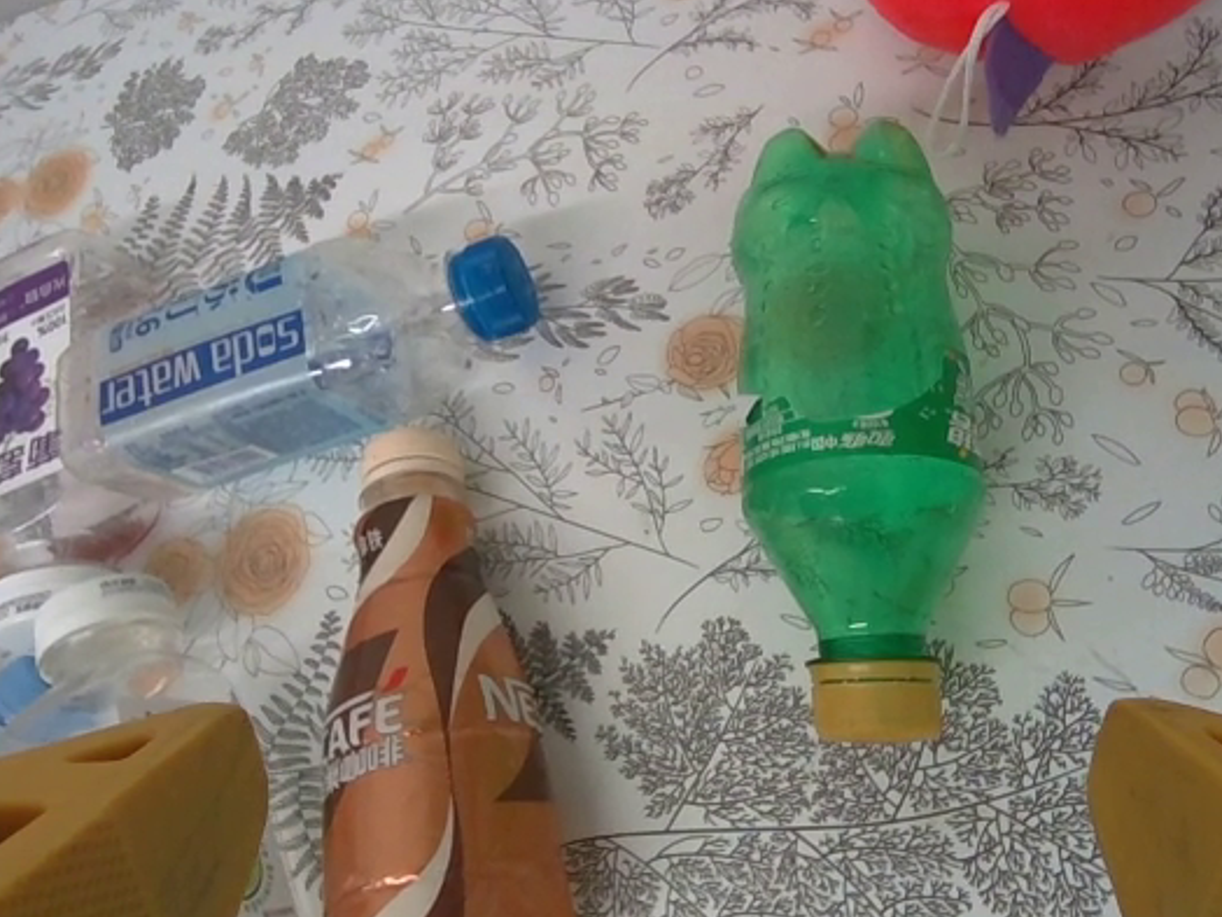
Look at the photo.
(1) For this image, determine the depth of the green bottle located at x=864, y=491. Report lengths in centimeters. Roughly is fine. Format: JSON
Solution: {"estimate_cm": 21}
(2) camera to the purple grape label located at x=45, y=288 distance pls
Report lengths in centimeters. Roughly is fine. Format: JSON
Solution: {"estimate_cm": 35}
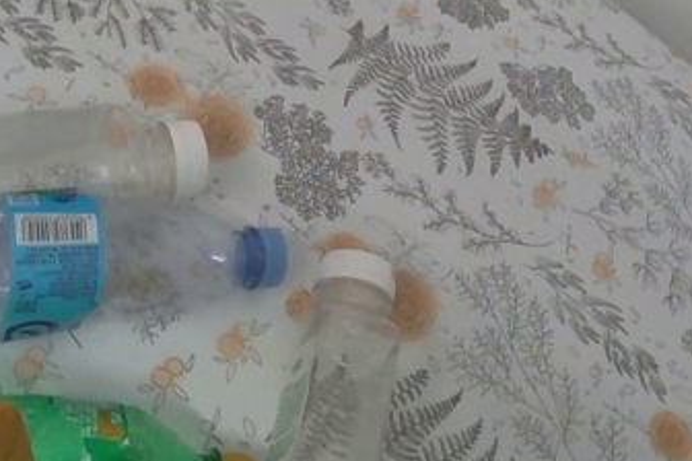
(3) For this image, determine the depth of the blue label located at x=56, y=229. Report lengths in centimeters. Roughly is fine. Format: JSON
Solution: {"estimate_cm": 33}
